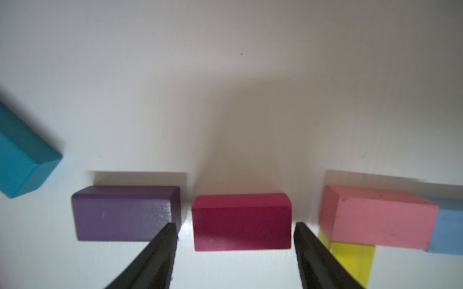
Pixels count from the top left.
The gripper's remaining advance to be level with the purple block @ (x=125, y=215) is 6 millimeters.
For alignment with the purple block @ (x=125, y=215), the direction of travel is left.
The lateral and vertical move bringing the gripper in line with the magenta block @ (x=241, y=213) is 5 millimeters right and 12 millimeters up.
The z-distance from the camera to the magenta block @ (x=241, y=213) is 94 millimeters.
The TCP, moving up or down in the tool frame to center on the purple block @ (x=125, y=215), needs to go 8 millimeters up.
